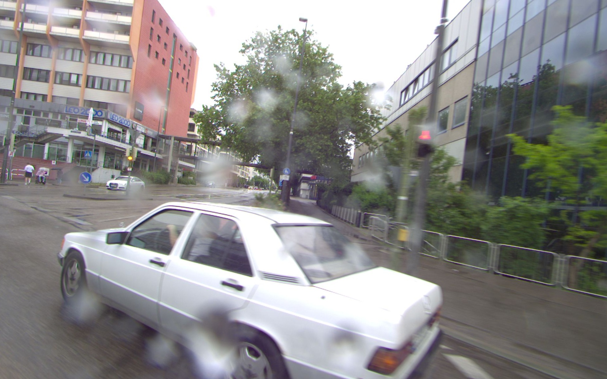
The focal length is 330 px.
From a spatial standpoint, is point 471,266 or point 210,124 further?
point 210,124

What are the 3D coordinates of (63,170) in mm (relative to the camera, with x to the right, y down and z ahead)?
(-28029, -2081, 37943)

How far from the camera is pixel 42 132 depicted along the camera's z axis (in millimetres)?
44232

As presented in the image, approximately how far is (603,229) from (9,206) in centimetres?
1749

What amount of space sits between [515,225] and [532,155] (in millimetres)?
1919

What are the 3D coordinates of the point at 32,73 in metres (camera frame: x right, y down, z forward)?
(-42.57, -17.48, 51.35)

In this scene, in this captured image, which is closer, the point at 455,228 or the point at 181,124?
the point at 455,228

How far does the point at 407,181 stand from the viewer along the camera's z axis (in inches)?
232

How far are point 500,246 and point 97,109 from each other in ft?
189

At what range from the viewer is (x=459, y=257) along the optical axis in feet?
36.4

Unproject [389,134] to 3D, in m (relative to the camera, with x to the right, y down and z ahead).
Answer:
(3.77, -2.30, 14.48)

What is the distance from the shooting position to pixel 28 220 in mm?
8564

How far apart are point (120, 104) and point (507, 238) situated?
5559 cm

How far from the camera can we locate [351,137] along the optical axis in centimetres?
2444

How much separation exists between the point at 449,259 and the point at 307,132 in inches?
633

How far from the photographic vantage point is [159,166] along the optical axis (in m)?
63.6

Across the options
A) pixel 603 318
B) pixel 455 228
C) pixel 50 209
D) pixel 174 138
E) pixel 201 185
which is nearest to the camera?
pixel 603 318

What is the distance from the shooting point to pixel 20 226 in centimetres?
775

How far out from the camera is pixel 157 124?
59812 millimetres

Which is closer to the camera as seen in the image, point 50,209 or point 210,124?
point 50,209

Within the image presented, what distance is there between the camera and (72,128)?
1807 inches

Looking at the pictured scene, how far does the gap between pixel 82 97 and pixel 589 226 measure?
60.8m

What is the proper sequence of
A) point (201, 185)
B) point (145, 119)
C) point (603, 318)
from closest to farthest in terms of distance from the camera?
point (603, 318) < point (145, 119) < point (201, 185)
